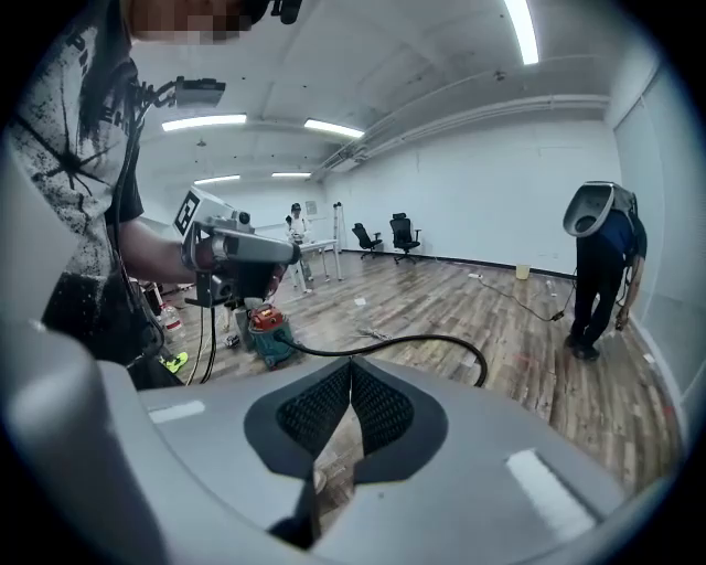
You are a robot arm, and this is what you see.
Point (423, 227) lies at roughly 12 ft from the camera.
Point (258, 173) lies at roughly 14 ft from the camera.
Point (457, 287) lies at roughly 7 ft from the camera.
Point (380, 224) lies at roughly 15 ft from the camera.
